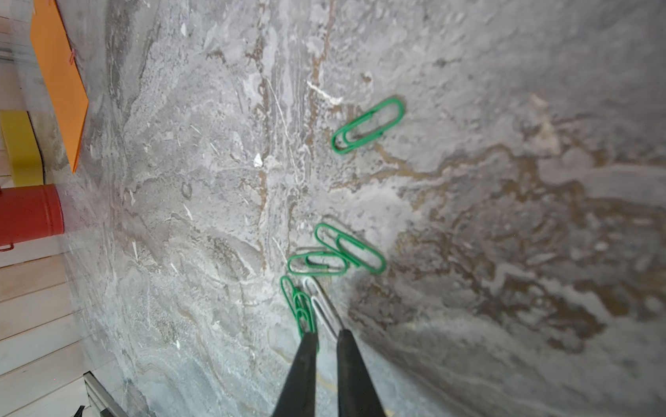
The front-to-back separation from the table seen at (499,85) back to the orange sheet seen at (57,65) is 10 inches.
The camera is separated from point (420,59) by 3 inches.
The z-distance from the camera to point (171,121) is 6 inches.
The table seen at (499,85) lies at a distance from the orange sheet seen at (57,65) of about 19 inches.
